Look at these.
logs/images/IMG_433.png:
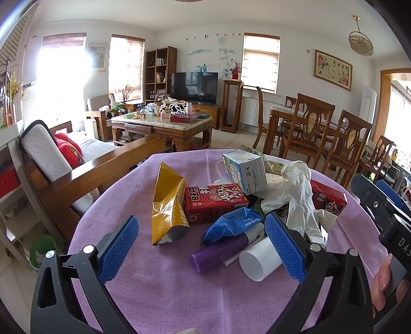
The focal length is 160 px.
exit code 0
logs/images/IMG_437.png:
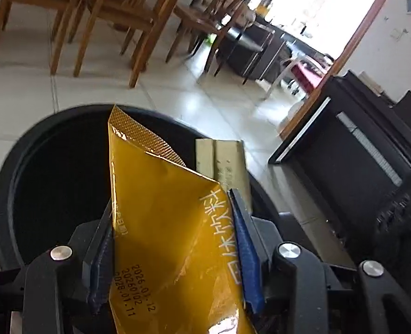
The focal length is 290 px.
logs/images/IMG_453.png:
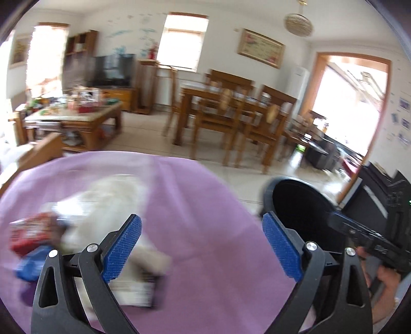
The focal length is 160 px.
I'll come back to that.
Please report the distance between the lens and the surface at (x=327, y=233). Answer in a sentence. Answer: The surface at (x=327, y=233) appears at a camera distance of 317 mm.
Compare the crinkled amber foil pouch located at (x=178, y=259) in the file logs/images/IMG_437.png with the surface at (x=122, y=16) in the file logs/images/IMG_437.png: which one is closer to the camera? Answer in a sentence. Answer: The crinkled amber foil pouch located at (x=178, y=259) in the file logs/images/IMG_437.png and the surface at (x=122, y=16) in the file logs/images/IMG_437.png differ in depth, and the closer of them is the crinkled amber foil pouch located at (x=178, y=259) in the file logs/images/IMG_437.png.
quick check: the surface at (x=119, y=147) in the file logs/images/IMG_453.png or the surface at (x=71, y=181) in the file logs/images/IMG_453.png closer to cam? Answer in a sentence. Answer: Of the two, the surface at (x=119, y=147) in the file logs/images/IMG_453.png and the surface at (x=71, y=181) in the file logs/images/IMG_453.png, the one nearest the camera is the surface at (x=71, y=181) in the file logs/images/IMG_453.png.
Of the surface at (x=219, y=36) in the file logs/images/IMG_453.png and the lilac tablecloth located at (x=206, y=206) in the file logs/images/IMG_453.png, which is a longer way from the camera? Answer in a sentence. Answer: When the surface at (x=219, y=36) in the file logs/images/IMG_453.png and the lilac tablecloth located at (x=206, y=206) in the file logs/images/IMG_453.png are compared by camera distance, the farther is the surface at (x=219, y=36) in the file logs/images/IMG_453.png.
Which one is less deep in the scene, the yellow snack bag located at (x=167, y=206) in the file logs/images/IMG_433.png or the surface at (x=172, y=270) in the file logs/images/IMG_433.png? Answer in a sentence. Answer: Between the yellow snack bag located at (x=167, y=206) in the file logs/images/IMG_433.png and the surface at (x=172, y=270) in the file logs/images/IMG_433.png, the one closer to the camera is the surface at (x=172, y=270) in the file logs/images/IMG_433.png.
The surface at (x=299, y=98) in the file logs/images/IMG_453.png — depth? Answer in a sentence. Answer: The depth of the surface at (x=299, y=98) in the file logs/images/IMG_453.png is 2813 mm.
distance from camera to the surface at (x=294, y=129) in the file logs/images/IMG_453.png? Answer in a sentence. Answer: The range from the camera to the surface at (x=294, y=129) in the file logs/images/IMG_453.png is 2840 mm.
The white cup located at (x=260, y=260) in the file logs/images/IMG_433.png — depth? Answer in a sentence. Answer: The white cup located at (x=260, y=260) in the file logs/images/IMG_433.png is at a depth of 145 mm.
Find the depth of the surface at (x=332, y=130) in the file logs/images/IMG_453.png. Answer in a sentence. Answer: The depth of the surface at (x=332, y=130) in the file logs/images/IMG_453.png is 3101 mm.
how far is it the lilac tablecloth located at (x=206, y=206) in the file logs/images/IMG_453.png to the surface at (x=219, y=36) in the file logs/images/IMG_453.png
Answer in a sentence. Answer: The real-world distance between the lilac tablecloth located at (x=206, y=206) in the file logs/images/IMG_453.png and the surface at (x=219, y=36) in the file logs/images/IMG_453.png is approximately 3638 mm.
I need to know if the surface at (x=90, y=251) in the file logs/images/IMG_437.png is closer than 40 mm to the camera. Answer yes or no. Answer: No.
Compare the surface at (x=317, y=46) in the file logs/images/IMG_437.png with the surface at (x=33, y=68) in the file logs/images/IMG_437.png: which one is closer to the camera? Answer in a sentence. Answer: Of the surface at (x=317, y=46) in the file logs/images/IMG_437.png and the surface at (x=33, y=68) in the file logs/images/IMG_437.png, the one in front from the camera's view is the surface at (x=33, y=68) in the file logs/images/IMG_437.png.
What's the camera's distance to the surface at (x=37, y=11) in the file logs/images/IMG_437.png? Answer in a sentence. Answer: The distance from the camera to the surface at (x=37, y=11) in the file logs/images/IMG_437.png is 1859 mm.
